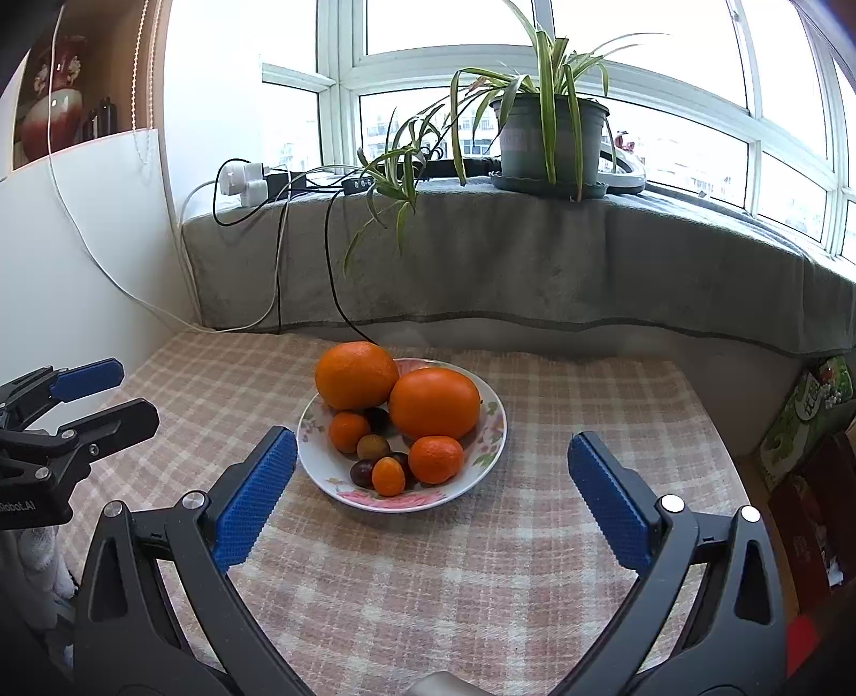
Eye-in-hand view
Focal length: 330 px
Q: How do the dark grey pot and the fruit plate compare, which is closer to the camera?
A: the fruit plate
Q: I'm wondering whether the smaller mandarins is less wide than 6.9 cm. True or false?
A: true
